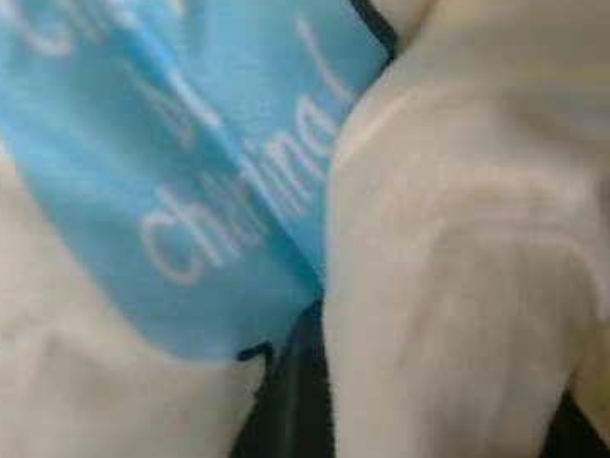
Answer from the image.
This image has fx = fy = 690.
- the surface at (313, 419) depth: 65 millimeters
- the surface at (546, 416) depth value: 65 millimeters
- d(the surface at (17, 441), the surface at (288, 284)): 38 millimeters
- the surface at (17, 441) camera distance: 87 millimeters
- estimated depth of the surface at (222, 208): 88 millimeters
